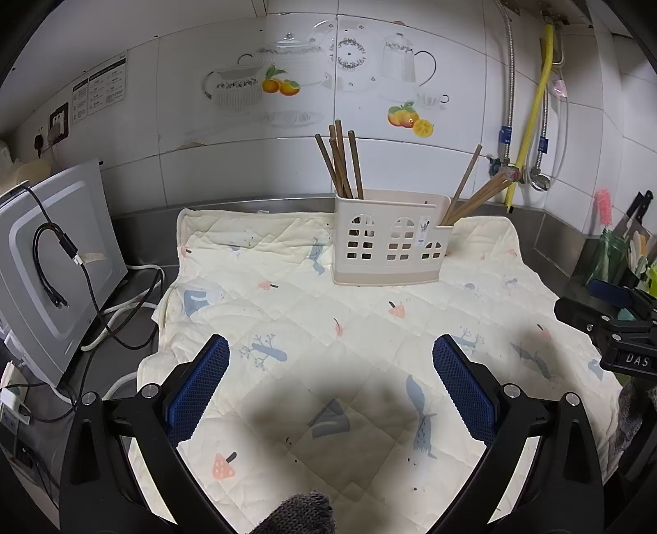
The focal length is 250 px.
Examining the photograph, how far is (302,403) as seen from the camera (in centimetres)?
23.3

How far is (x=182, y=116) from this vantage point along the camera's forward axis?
0.339 meters

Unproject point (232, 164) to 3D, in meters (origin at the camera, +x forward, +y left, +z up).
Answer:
(0.408, 0.178, 0.182)

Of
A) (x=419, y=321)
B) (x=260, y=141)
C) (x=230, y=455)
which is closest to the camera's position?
(x=230, y=455)

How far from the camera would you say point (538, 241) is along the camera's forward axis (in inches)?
22.69

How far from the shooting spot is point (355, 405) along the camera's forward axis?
0.233 metres

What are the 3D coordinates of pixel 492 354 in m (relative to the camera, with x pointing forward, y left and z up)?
(0.280, -0.221, -0.122)

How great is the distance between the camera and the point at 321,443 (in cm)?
19.5

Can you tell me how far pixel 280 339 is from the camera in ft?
1.007

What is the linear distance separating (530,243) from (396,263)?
534 millimetres

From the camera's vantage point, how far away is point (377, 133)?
417 mm

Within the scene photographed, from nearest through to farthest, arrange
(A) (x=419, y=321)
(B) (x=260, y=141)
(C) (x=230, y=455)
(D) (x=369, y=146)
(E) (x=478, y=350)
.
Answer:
(C) (x=230, y=455)
(E) (x=478, y=350)
(A) (x=419, y=321)
(B) (x=260, y=141)
(D) (x=369, y=146)

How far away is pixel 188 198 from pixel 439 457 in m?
0.552

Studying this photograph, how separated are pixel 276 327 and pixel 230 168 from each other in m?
0.294

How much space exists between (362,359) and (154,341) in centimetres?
28.7

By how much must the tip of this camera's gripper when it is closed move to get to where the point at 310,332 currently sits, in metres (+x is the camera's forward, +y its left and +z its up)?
(0.191, 0.027, -0.052)

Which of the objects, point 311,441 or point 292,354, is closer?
point 311,441

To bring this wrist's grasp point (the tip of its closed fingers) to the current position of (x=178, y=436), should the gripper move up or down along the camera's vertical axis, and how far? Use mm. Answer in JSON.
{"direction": "down", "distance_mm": 20}

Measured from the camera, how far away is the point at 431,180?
0.481 metres

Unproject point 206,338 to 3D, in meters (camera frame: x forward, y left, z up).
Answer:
(0.292, 0.162, -0.095)

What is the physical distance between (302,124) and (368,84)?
0.466 feet

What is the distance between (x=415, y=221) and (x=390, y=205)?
4.8 centimetres

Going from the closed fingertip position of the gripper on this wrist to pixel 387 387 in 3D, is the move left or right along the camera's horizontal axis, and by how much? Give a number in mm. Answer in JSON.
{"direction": "right", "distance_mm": 62}

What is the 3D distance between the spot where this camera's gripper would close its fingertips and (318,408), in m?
0.149

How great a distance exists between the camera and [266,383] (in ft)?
0.823

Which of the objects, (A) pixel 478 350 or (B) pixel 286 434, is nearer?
(B) pixel 286 434
